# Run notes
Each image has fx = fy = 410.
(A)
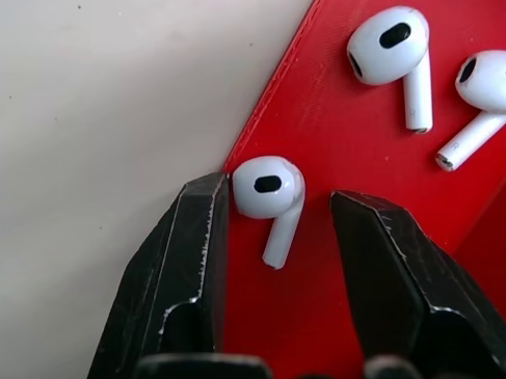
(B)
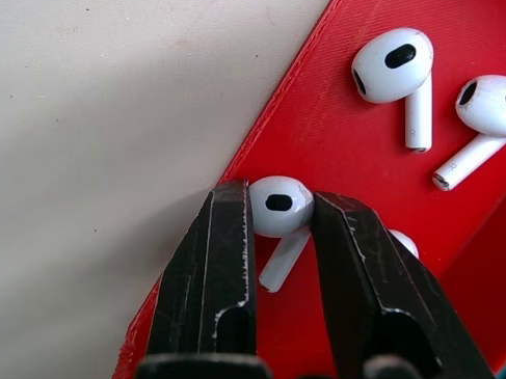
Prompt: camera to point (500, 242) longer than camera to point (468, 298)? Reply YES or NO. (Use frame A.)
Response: YES.

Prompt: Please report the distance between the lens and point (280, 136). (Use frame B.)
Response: Approx. 10.5 cm.

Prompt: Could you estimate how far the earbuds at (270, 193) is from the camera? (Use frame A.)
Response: Approx. 9.5 cm.

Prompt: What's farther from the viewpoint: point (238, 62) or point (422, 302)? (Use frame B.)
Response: Point (238, 62).

